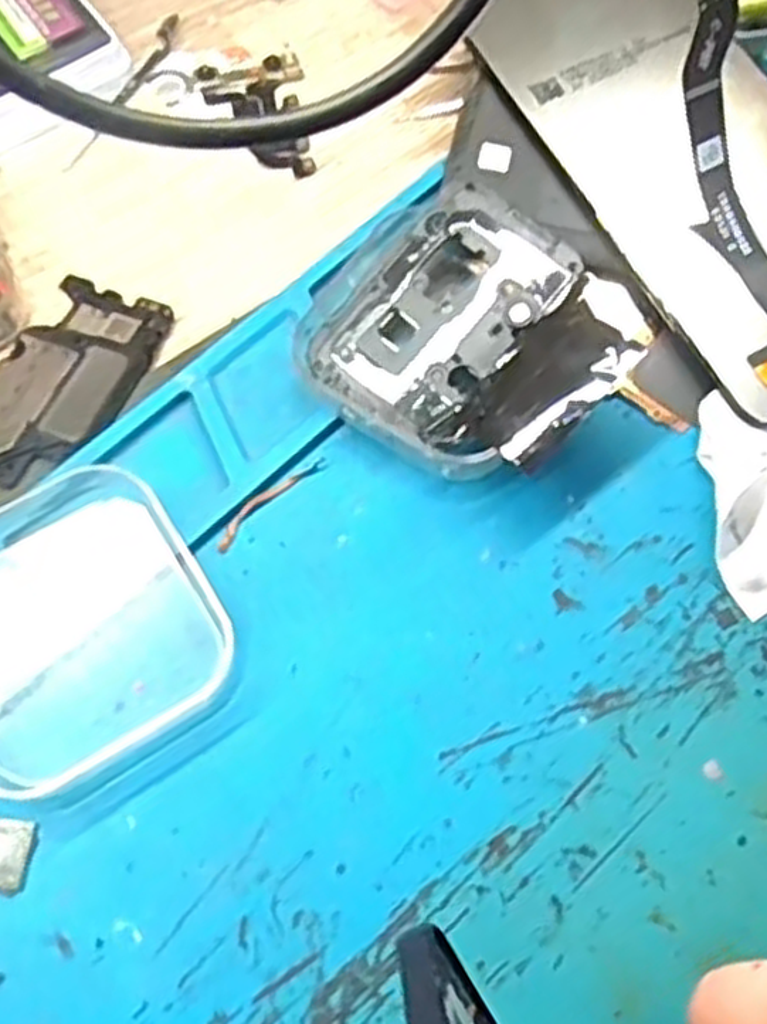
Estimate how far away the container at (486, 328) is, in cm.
25.5
